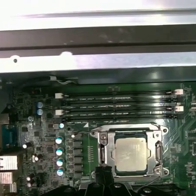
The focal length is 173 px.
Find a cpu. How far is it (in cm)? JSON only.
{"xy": [130, 151], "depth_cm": 22.2}
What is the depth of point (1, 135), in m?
0.21
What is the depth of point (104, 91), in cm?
22.7
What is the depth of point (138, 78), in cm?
20.2
